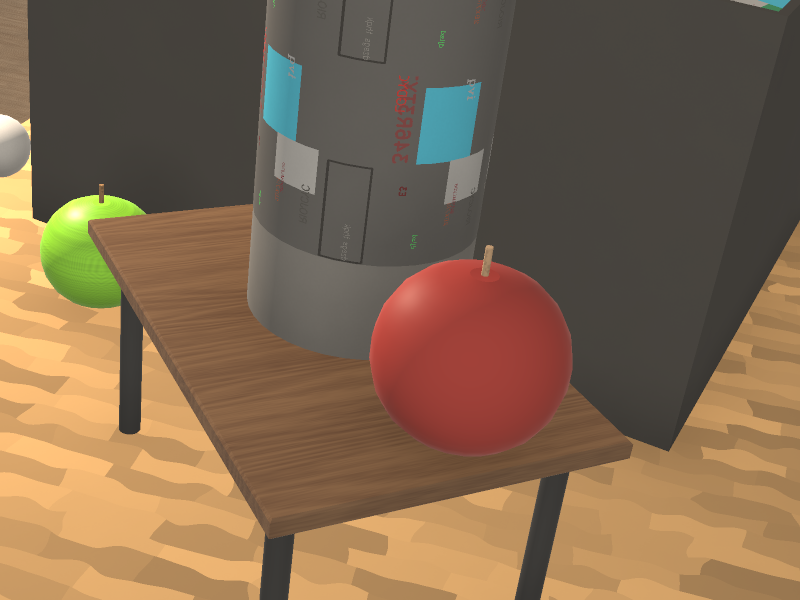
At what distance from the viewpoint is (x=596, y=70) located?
0.559m

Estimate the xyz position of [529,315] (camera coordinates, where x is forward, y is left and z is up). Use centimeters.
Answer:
(39.6, -4.1, -0.5)

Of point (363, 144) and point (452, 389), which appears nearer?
point (452, 389)

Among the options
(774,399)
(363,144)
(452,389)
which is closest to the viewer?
(452,389)

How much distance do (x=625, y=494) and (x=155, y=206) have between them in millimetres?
309

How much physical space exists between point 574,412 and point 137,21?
1.134 ft

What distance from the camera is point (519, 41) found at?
57.1 centimetres

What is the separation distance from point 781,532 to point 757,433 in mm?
81

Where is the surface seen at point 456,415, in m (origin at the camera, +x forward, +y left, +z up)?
(0.392, -0.018, -0.036)

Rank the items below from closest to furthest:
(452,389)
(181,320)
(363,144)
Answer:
(452,389) < (363,144) < (181,320)

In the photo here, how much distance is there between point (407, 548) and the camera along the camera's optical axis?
53.2cm

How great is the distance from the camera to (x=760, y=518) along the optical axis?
58.0 cm

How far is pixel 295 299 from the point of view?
0.465 m

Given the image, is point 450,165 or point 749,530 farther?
point 749,530

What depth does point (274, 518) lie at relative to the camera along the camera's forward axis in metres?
0.384

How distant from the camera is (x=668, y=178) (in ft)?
1.850

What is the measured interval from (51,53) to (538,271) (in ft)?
0.992

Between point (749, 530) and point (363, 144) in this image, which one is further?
point (749, 530)

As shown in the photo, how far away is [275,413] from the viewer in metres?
0.433

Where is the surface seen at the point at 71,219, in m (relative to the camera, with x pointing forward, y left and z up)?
(0.644, 0.169, 0.041)

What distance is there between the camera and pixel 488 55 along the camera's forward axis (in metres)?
0.431

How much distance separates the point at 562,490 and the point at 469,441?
0.266 feet

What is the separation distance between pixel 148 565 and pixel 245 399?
10.8cm
